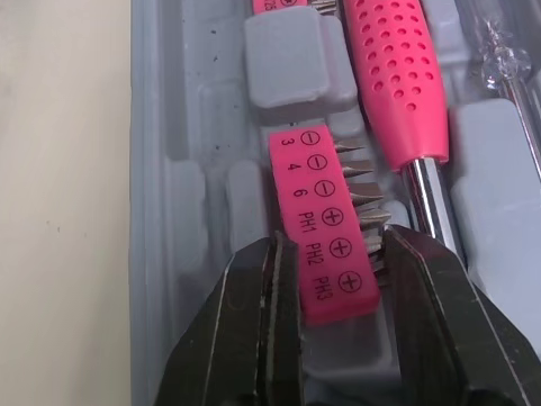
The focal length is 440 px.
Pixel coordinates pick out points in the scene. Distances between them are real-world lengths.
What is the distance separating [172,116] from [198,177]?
0.070 feet

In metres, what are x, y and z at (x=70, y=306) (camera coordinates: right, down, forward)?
(-0.062, 0.032, 0.141)

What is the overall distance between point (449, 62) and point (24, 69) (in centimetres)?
15.5

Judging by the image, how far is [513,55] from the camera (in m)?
0.112

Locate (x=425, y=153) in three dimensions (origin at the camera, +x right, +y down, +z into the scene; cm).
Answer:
(3.8, -1.2, 10.5)

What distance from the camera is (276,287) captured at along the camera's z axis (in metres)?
0.075

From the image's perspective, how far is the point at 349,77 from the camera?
11.8cm

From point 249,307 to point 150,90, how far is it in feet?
0.243

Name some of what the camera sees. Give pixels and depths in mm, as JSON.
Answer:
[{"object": "pink screwdriver", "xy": [390, 48], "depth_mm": 114}, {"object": "pink bit holder", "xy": [312, 206], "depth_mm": 100}]

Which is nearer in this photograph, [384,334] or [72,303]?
[384,334]

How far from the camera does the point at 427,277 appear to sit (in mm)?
73

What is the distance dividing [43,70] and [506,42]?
16.2 centimetres

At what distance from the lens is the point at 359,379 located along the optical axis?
0.097m

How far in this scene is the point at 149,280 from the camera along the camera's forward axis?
103 mm

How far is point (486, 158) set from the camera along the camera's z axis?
0.103 m

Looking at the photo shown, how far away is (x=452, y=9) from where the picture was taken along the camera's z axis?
121 millimetres

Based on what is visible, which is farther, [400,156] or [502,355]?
[400,156]

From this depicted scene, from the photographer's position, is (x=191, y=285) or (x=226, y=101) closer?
(x=191, y=285)
